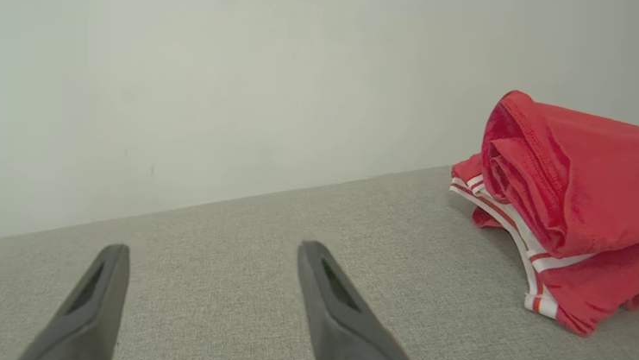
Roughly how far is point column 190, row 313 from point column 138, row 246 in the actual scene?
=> About 13.5 cm.
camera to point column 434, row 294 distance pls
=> About 29.5 cm.
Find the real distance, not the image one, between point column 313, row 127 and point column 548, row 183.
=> About 40.3 cm.
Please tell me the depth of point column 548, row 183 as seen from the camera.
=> About 30.5 cm.
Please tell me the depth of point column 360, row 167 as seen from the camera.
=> About 70.1 cm.
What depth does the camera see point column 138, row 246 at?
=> About 38.2 cm.
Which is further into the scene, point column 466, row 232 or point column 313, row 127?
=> Point column 313, row 127.
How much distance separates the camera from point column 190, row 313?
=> About 28.1 cm.
